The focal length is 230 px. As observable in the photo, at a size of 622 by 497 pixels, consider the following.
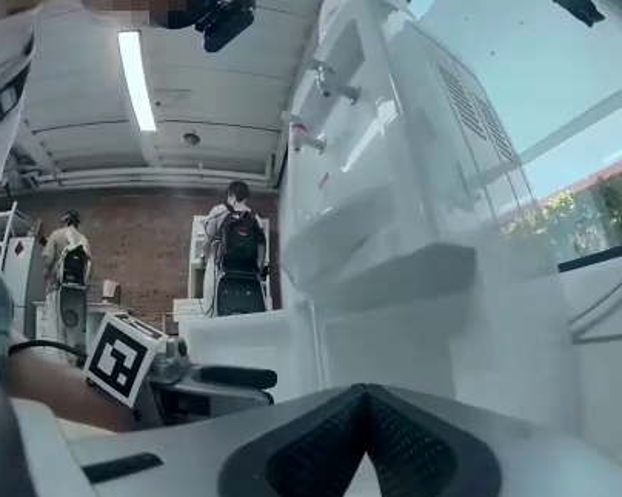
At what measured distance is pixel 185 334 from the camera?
0.461 meters

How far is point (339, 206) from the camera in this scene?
0.573ft

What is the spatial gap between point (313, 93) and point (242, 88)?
2.830m

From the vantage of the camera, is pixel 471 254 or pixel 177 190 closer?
pixel 471 254

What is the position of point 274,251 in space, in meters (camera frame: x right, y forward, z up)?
(-0.553, 3.612, -0.043)

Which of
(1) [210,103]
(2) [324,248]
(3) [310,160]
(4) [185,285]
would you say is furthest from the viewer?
(4) [185,285]

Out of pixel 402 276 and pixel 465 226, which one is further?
pixel 402 276

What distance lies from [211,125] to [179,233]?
1.589 metres

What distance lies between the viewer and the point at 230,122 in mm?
3020

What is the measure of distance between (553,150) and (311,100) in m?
0.703

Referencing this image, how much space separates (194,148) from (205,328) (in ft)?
12.268

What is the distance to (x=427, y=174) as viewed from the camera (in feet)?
0.431

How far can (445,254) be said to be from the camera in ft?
0.407

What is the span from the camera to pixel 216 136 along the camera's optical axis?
10.619 ft

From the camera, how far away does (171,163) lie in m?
3.615

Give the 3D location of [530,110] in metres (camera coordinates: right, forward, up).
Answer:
(0.671, 0.493, 0.488)

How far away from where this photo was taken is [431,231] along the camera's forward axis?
0.384 ft

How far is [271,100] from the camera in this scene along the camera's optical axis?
2.729 metres

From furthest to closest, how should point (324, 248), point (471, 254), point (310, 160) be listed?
point (310, 160), point (324, 248), point (471, 254)

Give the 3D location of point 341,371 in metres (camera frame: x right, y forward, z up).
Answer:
(0.037, 0.296, -0.172)

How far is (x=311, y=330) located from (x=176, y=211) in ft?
12.752

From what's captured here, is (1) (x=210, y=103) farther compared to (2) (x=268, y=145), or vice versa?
(2) (x=268, y=145)

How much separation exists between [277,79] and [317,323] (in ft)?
9.680
